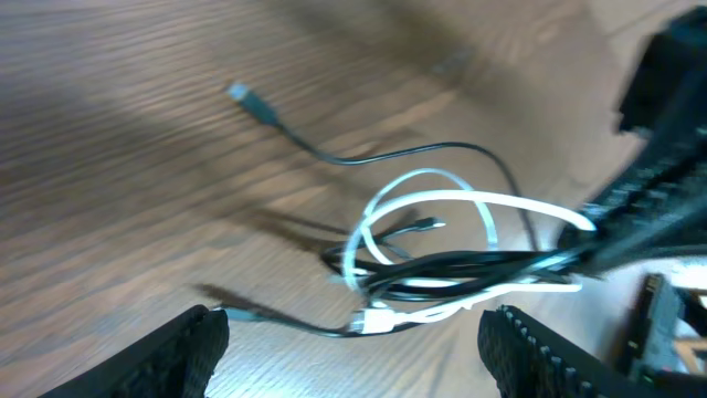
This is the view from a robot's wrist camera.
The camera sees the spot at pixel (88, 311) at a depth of 202 millimetres.
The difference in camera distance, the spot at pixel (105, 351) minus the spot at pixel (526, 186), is -250 millimetres.
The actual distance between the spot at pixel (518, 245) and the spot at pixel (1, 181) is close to 446 millimetres.
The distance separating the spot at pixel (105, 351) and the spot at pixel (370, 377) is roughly 180 millimetres.
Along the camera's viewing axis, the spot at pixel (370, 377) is 279 millimetres out.
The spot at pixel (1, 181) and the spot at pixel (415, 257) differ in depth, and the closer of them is the spot at pixel (1, 181).
